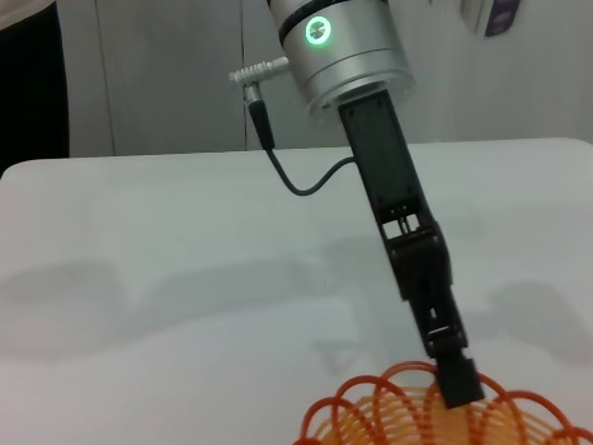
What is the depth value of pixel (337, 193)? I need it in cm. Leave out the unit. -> 72.1
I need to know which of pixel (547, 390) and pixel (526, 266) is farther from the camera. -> pixel (526, 266)
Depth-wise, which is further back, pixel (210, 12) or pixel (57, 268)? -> pixel (210, 12)
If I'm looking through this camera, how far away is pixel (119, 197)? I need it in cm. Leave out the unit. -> 71.2
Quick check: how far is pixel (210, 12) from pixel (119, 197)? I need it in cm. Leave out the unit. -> 137.2
